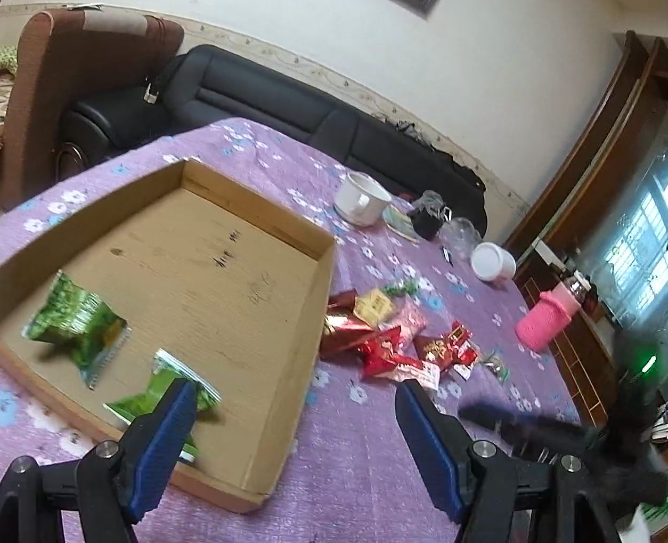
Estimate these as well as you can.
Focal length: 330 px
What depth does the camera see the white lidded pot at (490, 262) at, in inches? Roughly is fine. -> 26 inches.
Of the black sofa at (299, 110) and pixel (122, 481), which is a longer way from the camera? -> The black sofa at (299, 110).
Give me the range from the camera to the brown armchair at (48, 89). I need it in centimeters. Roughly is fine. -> 69 centimeters.
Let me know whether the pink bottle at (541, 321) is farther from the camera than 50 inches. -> No.
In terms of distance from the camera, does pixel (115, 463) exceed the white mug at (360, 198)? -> No.
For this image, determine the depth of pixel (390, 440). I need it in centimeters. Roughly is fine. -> 24 centimeters.
